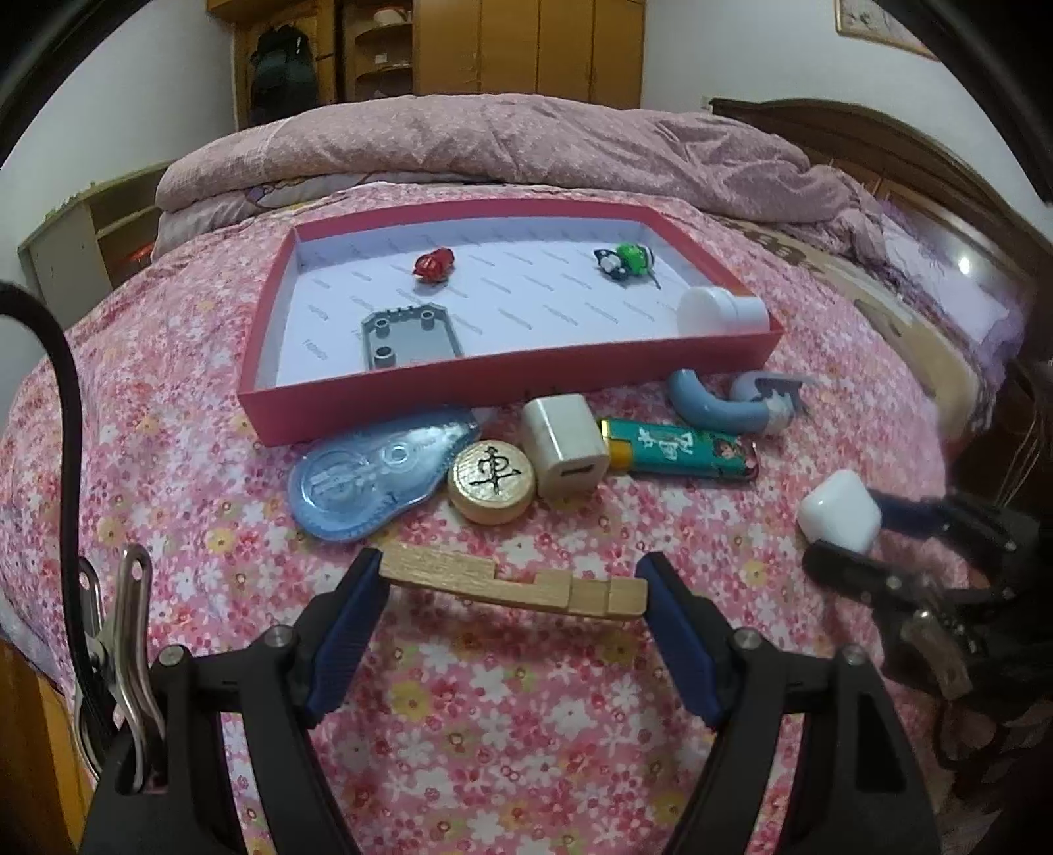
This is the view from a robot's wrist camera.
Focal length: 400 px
Which way across the photo must the red toy at [432, 264] be dragged so that it reaches the green toy at [625, 260]? Answer right or left.
right

Which way, left or right, should the red toy at [432, 264] be dragged across the image to reach the green lighter at [686, 450]?
right

To move the notched wooden block at [507, 588] onto the spot where the red tray at [473, 387] is, which way and how far in camera left/right, up/down and forward/back?
0.6 inches to the left; 2.5 inches up; 2.2 inches forward

